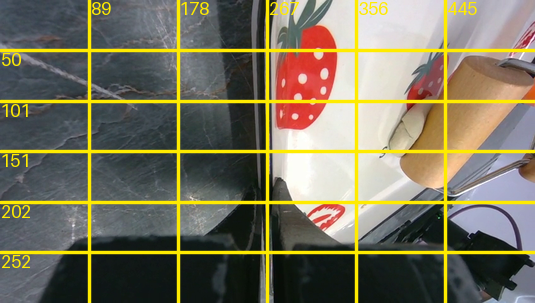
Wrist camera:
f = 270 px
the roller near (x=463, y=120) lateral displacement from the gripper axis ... Right: 12.9 centimetres.
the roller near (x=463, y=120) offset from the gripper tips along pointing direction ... 4.9 centimetres.
